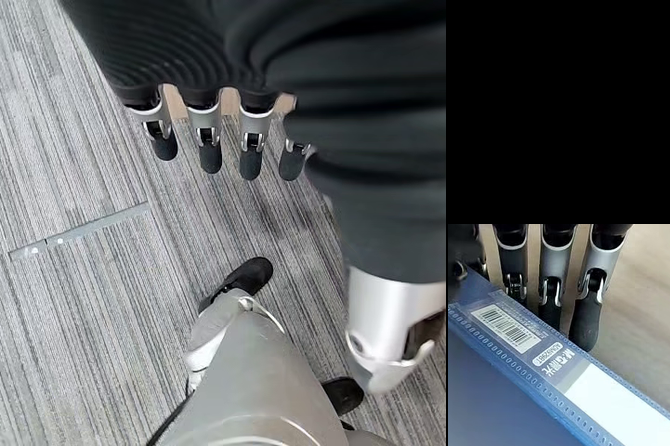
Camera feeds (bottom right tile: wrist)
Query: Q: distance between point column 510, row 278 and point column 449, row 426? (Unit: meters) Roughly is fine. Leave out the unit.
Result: 0.09
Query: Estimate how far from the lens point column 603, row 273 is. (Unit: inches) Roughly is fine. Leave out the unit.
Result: 5
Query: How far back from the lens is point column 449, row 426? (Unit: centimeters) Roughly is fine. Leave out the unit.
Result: 12
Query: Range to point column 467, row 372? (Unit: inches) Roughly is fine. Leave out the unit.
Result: 4
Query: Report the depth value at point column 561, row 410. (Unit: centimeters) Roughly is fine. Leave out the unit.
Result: 9
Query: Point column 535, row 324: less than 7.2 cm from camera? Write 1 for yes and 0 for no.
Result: 0
